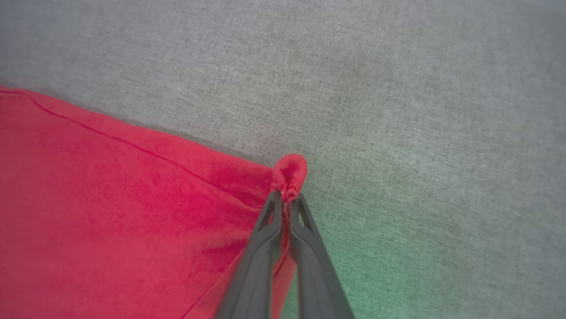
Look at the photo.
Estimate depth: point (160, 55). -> About 13.3 cm.
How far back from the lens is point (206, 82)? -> About 12.7 cm.
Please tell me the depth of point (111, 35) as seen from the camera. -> About 14.0 cm.
